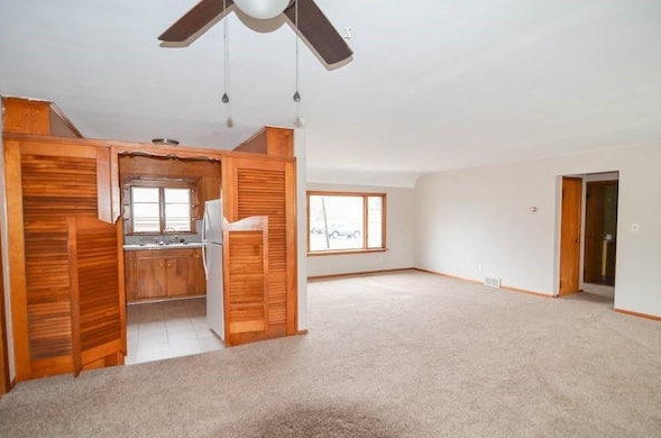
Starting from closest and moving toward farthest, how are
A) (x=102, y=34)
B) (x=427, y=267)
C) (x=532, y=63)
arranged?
(x=102, y=34) < (x=532, y=63) < (x=427, y=267)

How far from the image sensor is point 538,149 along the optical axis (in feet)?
16.9

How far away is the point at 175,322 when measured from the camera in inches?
176

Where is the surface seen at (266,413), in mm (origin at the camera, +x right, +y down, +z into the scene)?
(-455, 1388, 2383)

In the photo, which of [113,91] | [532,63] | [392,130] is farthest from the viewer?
[392,130]

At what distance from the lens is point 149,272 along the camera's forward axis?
5.55 metres

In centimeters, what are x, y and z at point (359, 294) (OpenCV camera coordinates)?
(52, 136, 602)

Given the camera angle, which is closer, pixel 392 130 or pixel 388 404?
pixel 388 404

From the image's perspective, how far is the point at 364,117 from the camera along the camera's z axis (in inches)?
136

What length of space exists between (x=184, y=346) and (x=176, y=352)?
6.0 inches

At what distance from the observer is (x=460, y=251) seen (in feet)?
24.2

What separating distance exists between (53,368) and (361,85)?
356 centimetres

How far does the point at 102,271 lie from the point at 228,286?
114 centimetres

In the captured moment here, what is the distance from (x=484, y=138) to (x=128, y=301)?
5815mm

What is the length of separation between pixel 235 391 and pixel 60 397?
1.35 metres

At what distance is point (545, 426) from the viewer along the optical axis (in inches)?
88.5

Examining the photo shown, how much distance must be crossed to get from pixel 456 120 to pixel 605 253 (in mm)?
5987

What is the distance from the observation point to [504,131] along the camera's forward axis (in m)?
4.06

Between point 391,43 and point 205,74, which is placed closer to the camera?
point 391,43

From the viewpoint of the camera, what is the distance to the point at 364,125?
3759 mm

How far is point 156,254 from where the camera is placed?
5.59 meters

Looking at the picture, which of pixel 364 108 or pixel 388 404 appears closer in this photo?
pixel 388 404

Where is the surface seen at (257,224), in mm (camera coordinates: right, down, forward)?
(-790, 58, 3676)
